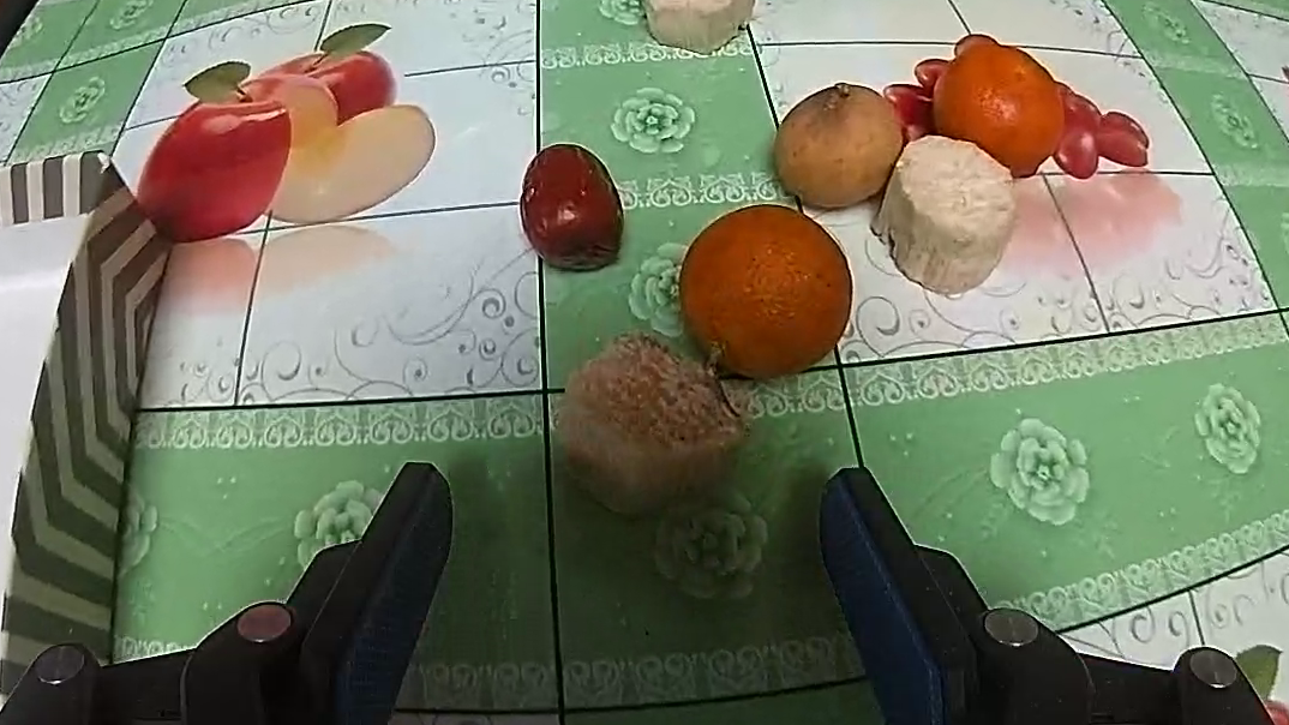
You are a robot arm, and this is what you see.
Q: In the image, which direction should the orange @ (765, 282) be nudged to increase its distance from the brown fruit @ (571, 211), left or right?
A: right
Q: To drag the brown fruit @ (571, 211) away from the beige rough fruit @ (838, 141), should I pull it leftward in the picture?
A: yes
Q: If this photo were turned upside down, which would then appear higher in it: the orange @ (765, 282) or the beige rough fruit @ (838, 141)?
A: the orange
